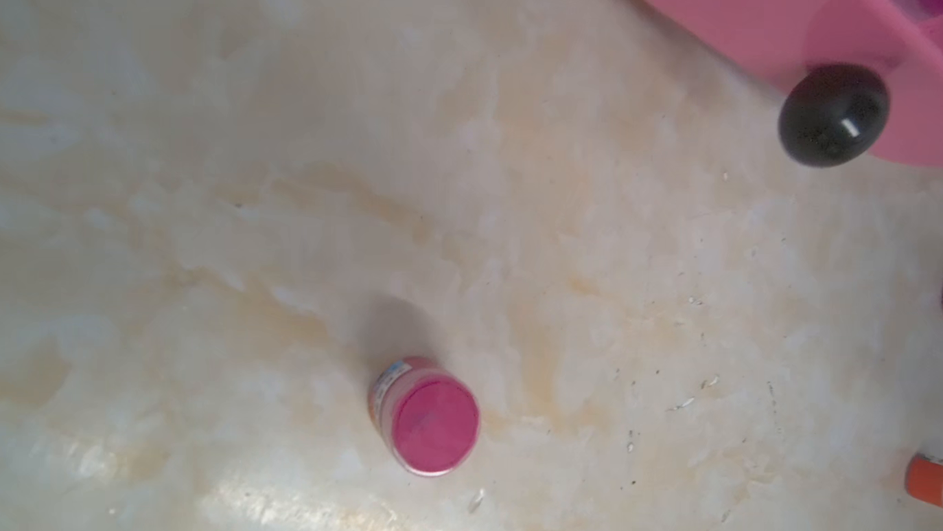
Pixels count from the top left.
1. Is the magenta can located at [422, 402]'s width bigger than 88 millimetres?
No.
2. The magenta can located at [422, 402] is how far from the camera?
Somewhere near 151 millimetres.
